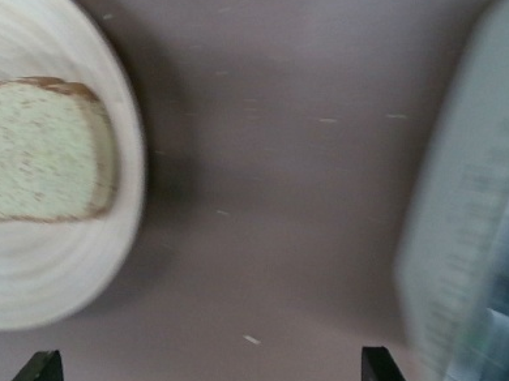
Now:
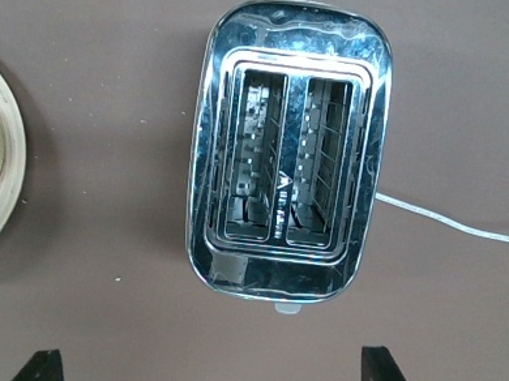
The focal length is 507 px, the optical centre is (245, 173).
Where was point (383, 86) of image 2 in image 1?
out of view
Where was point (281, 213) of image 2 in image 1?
out of view
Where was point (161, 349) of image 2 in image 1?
out of view
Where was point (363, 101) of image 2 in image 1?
out of view
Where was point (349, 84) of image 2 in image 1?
out of view
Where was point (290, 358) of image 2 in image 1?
out of view
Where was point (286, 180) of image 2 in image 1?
out of view
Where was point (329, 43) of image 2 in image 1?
out of view
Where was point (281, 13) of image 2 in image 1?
out of view
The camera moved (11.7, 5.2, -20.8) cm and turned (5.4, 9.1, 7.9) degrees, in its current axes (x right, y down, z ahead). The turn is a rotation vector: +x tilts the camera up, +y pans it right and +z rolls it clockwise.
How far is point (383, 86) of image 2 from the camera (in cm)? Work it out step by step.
Same point in image 1: out of view, so can't triangulate
Estimated depth ≈ 39.9 cm
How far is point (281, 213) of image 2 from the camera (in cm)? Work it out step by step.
Same point in image 1: out of view, so can't triangulate
Estimated depth ≈ 41.7 cm
